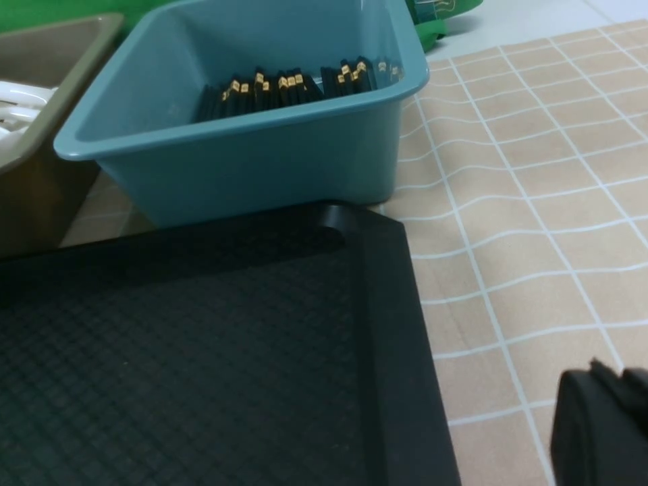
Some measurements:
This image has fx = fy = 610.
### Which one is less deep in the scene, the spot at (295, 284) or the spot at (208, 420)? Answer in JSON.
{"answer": "spot at (208, 420)"}

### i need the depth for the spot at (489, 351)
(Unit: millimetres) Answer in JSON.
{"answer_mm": 299}

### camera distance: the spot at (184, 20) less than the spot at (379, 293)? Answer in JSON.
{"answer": false}

